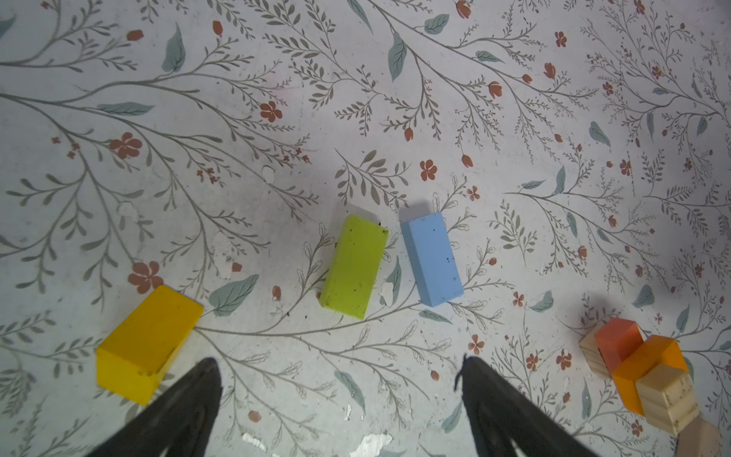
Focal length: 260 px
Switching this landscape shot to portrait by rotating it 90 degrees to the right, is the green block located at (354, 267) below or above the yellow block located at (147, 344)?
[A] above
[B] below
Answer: [B]
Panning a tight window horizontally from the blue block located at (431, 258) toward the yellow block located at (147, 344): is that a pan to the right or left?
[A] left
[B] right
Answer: [A]
